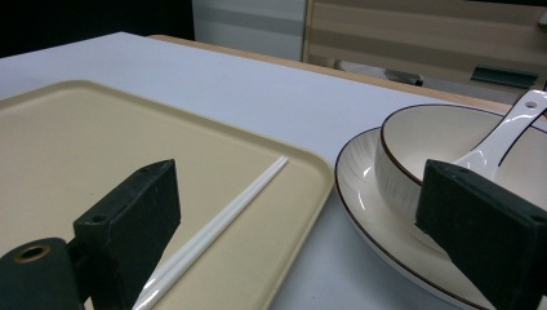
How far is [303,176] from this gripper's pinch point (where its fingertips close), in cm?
13.1

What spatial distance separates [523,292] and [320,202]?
0.143 meters

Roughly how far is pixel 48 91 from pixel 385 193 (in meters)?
0.408

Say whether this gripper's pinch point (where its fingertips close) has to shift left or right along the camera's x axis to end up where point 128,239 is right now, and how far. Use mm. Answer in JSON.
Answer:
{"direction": "left", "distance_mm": 43}

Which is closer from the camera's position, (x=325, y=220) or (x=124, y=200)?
(x=124, y=200)

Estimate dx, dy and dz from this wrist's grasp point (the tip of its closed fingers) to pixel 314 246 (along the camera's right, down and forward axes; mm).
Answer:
(19, 55, 75)

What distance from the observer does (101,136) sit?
28.1 cm

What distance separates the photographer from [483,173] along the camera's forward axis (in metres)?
0.181

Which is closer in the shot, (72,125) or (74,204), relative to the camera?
(74,204)

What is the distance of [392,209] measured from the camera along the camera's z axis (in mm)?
163

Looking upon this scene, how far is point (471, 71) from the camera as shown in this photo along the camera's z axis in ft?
3.784

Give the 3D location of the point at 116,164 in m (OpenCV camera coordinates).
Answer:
(-0.138, 0.009, 0.246)

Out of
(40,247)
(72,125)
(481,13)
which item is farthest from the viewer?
(481,13)

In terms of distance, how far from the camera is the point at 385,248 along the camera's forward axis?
15.0 cm

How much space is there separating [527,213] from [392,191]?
0.313 feet

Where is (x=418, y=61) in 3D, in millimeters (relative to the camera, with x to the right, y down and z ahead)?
(643, -412, 1231)

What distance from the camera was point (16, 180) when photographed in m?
0.227

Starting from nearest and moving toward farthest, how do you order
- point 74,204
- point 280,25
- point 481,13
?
point 74,204 < point 481,13 < point 280,25

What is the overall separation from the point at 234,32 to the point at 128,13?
20.72 inches

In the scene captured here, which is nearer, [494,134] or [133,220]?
[133,220]

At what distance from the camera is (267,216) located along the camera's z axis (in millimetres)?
204

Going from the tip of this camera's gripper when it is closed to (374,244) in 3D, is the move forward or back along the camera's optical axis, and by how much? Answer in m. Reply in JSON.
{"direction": "forward", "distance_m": 0.043}

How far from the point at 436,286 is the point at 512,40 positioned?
1316 mm

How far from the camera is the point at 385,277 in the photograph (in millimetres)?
169

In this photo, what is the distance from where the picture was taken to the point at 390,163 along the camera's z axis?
0.505ft

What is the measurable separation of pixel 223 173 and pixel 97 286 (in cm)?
18.0

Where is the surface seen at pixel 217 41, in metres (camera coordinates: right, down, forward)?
(-0.323, -0.655, 1.626)
